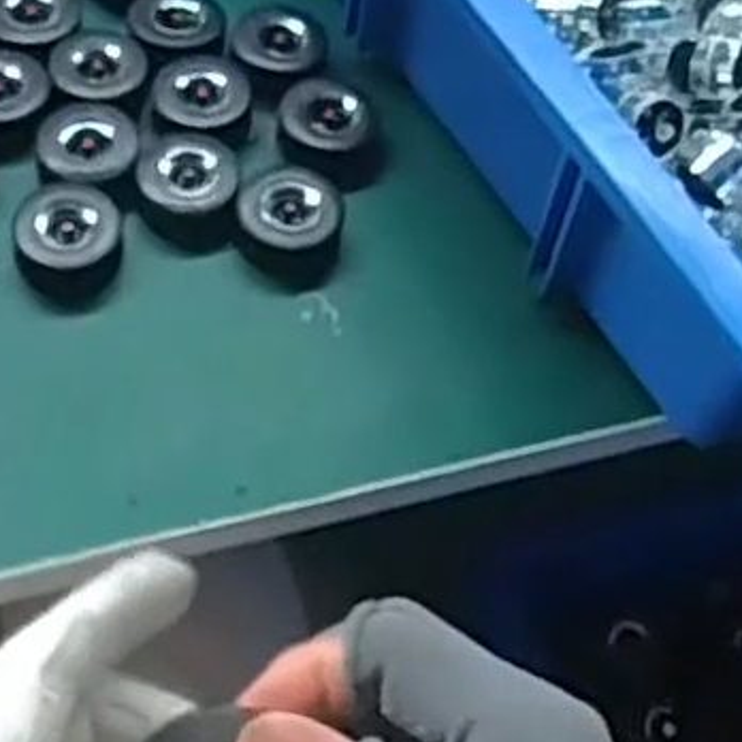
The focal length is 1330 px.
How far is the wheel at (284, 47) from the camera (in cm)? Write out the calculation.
Edge pixels: (229, 42), (326, 42)
Actual size ≈ 3.8 cm
Size in the image = 326 − 229 = 97 px
Depth = focal length × actual size / size in the image = 1330 × 3.8 / 97 = 52.1 cm
